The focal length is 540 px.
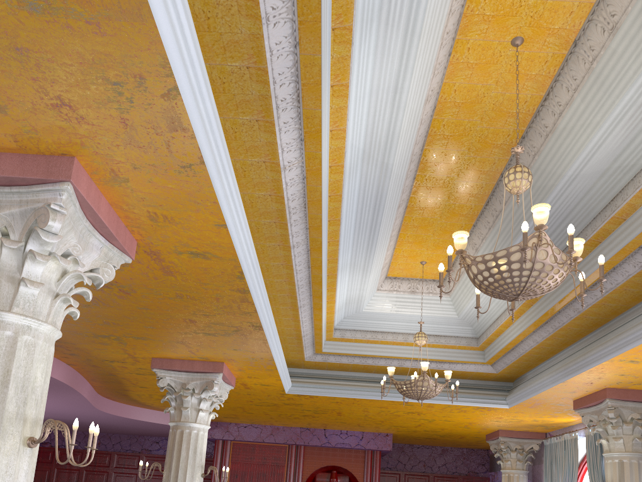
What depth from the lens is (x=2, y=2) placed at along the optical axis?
2.44 meters

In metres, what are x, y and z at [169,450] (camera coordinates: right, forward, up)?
(-2.20, 7.29, -2.94)

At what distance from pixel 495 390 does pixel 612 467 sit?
2726 mm

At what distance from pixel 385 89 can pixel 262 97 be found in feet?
3.93

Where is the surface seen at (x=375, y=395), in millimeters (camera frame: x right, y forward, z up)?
(982, 9288, -2688)

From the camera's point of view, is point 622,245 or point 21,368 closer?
point 21,368

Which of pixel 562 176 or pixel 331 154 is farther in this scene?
pixel 562 176

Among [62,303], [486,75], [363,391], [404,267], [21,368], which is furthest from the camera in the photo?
[363,391]

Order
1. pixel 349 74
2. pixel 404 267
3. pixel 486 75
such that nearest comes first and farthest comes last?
pixel 349 74
pixel 486 75
pixel 404 267

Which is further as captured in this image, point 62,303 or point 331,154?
point 331,154

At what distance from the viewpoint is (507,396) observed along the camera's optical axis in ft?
30.1

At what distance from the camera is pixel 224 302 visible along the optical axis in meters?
5.32

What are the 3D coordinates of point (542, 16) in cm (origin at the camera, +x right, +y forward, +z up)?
(160, 446, 156)

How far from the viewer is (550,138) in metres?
5.23

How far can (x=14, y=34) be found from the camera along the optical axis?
257 cm

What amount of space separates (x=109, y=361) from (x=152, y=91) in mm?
6265

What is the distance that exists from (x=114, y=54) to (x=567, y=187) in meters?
4.26

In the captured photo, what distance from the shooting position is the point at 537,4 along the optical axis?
438cm

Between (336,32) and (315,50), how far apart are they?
0.23 meters

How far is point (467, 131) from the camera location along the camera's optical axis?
18.3ft

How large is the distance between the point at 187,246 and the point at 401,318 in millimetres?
5369

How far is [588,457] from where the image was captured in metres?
9.32

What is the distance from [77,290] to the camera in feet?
12.3
